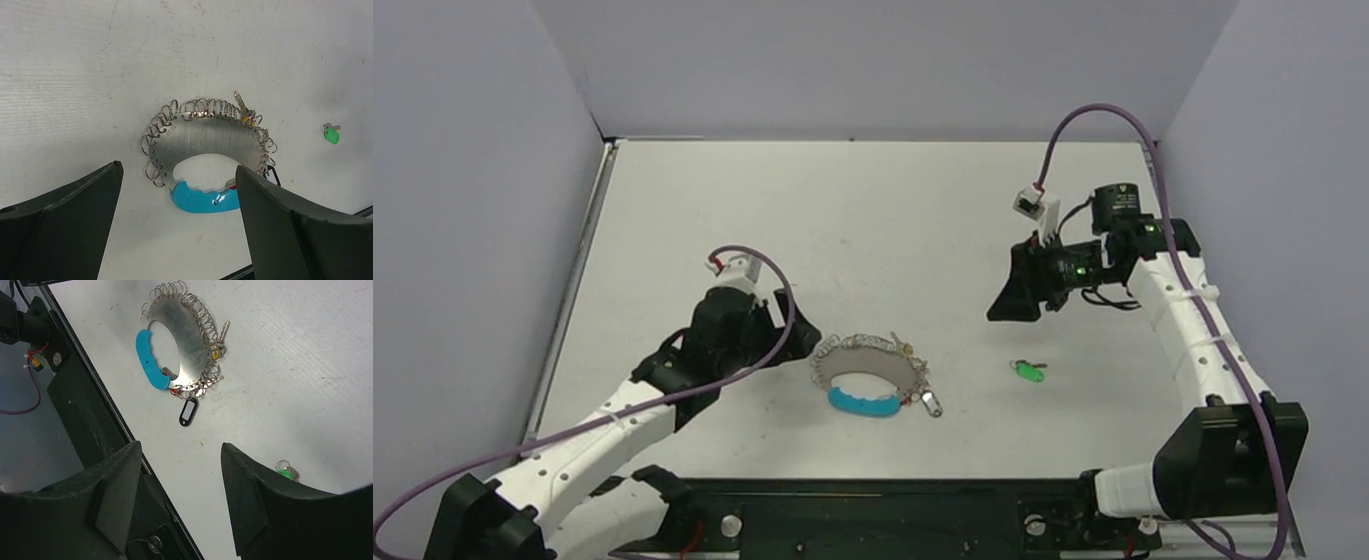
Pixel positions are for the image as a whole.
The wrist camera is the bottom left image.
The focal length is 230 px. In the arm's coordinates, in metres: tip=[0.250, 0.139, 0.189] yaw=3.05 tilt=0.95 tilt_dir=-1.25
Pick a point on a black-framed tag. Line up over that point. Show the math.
Black-framed tag: pixel (188, 412)
Going straight down, the gripper lands at: (250, 430)
Offset right in the picture ~ -0.097 m
Offset up in the picture ~ 0.024 m
Picture right, in the arm's axes = (cos(yaw), sin(yaw)) = (cos(3.05), sin(3.05)) = (-0.996, 0.091)
Picture up, in the arm's axes = (-sin(yaw), cos(yaw)) = (-0.091, -0.996)
Move = offset right * picture right + offset up * picture up = -0.097 * (-0.996, 0.091) + 0.024 * (-0.091, -0.996) = (0.094, -0.033) m
New position = tip + move = (0.250, 0.139) + (0.094, -0.033) = (0.344, 0.106) m
Length of the move = sqrt(0.094**2 + (-0.033)**2) = 0.100 m
Lined up already (within 0.02 m)? 0.100 >= 0.02, so no
